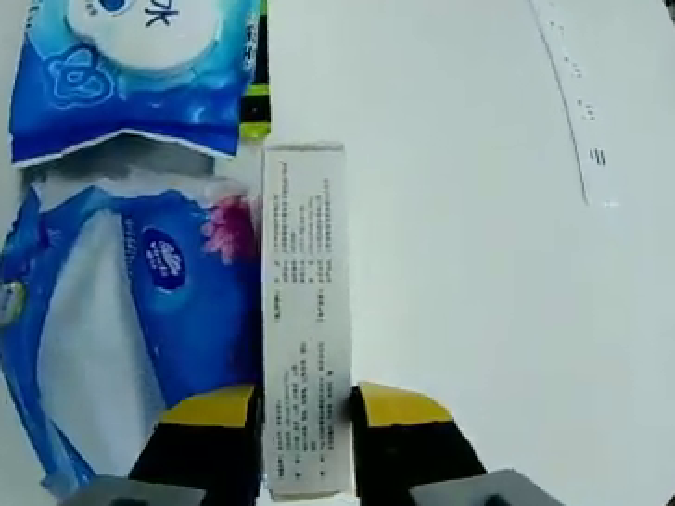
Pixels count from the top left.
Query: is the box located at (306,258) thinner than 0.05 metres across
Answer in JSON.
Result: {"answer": true}
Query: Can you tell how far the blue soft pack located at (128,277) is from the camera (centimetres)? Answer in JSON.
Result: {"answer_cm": 10.9}
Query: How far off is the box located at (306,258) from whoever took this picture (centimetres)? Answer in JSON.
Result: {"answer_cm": 11.8}
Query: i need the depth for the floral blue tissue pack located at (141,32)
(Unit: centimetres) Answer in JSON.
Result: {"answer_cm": 14.2}
